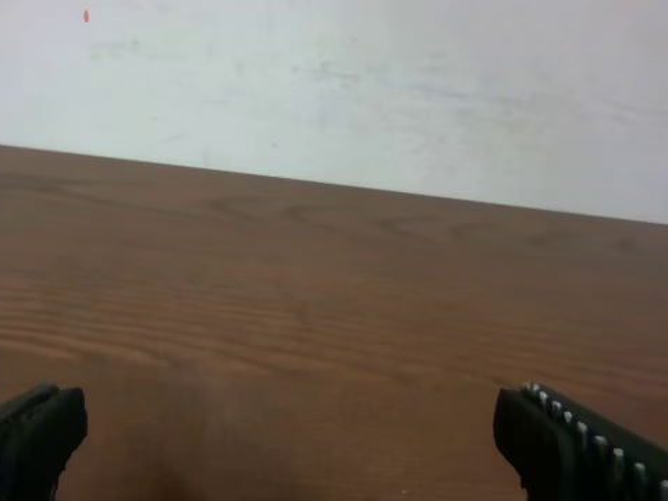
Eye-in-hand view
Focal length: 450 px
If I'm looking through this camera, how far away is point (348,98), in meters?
0.563
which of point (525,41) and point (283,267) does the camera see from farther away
point (525,41)
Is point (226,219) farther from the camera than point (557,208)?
Nope.
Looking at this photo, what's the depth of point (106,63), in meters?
0.505
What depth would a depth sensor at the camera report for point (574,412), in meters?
0.082
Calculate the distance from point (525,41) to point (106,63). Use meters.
0.498
